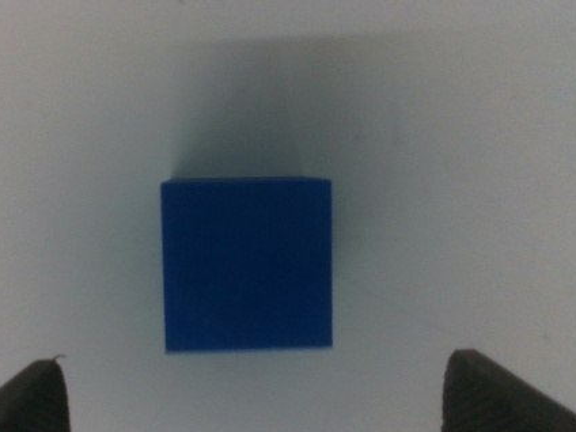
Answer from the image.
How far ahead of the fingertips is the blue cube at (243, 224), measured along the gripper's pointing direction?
7.1 centimetres along the approach axis.
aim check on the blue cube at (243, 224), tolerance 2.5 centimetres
yes
